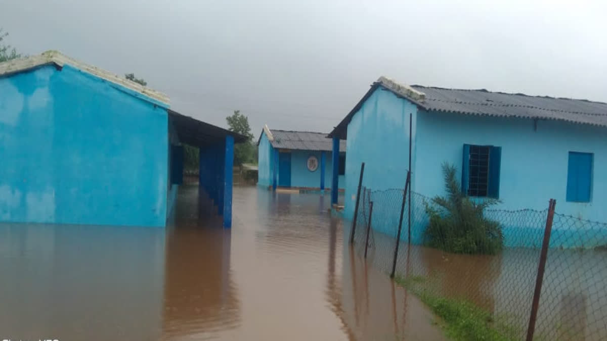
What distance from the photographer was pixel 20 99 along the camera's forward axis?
10.8m

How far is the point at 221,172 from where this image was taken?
16219 mm

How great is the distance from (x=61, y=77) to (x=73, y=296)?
7304 millimetres

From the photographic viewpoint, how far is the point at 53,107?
1095cm

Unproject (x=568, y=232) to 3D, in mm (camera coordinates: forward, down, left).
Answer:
(12094, 1732, -7430)

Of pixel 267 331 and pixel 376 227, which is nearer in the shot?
pixel 267 331

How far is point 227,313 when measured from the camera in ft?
18.3

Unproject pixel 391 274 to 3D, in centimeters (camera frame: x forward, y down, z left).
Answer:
(762, 183, -156)

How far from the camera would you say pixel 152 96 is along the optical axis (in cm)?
1134

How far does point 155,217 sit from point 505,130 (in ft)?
31.6

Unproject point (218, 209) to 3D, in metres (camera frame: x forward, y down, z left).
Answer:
(16.03, 1.45, 3.15)

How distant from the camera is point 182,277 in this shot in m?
7.10

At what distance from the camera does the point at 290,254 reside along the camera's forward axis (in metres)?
9.26

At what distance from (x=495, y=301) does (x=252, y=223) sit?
824 cm

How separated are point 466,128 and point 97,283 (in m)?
9.32

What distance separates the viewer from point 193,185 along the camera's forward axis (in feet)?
107

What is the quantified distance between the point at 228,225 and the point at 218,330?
712 centimetres

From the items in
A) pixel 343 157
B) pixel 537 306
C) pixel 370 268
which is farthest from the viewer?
pixel 343 157

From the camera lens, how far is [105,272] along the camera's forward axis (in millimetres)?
7008

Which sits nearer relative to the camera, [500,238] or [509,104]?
[500,238]

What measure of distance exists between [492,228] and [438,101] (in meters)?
3.52

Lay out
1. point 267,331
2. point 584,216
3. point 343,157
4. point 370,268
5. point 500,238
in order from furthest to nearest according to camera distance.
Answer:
point 343,157, point 584,216, point 500,238, point 370,268, point 267,331

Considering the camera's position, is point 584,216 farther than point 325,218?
No
